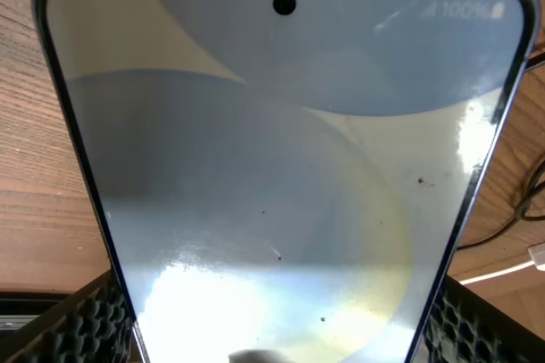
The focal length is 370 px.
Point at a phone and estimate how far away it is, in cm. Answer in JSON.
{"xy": [286, 92], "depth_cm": 6.2}
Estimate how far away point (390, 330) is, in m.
0.093
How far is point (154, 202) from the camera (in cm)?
7.3
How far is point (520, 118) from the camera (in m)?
0.196
